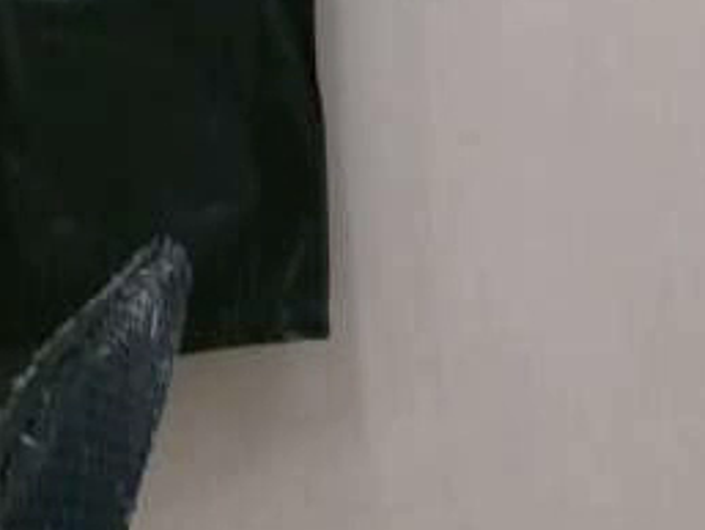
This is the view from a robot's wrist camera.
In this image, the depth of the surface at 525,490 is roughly 53 cm.
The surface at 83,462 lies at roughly 9 cm from the camera.
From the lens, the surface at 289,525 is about 55 cm away.
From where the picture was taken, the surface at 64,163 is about 43 cm away.
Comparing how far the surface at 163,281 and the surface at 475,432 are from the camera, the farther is the surface at 475,432.
